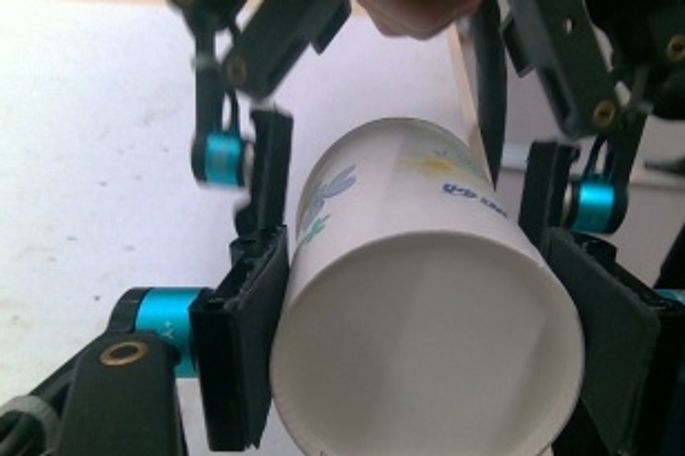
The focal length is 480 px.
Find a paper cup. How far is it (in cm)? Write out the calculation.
Location: (428, 352)
Edge pixels: (278, 408), (526, 239)
Size in pixels = sqrt((526 - 278)^2 + (408 - 239)^2) = 300 px
Actual size ≈ 5.0 cm
Distance from the camera = focal length * actual size / size in pixels = 480 * 5.0 / 300 = 8.0 cm
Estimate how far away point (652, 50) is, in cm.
11.5
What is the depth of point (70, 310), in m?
0.23
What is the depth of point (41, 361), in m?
0.21
